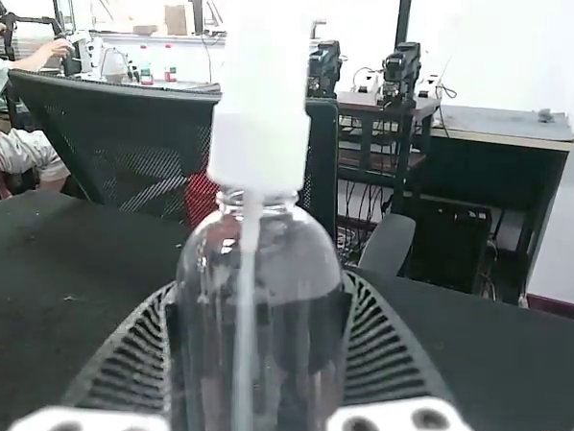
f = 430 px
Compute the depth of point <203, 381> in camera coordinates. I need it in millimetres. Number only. 110
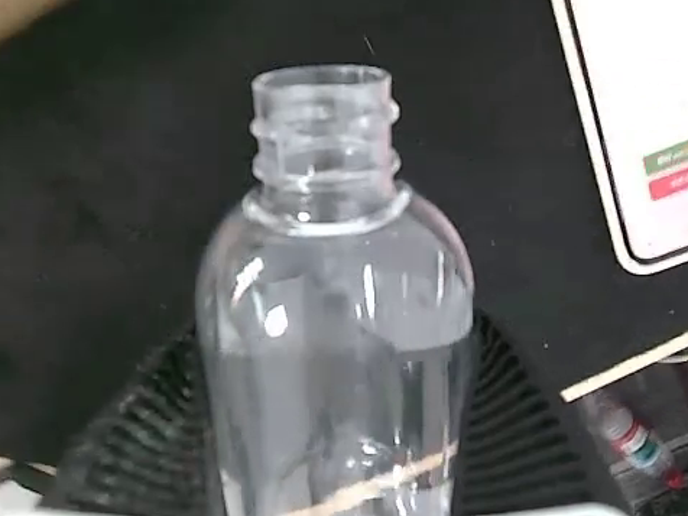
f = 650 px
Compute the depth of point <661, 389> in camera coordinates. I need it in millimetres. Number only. 1436
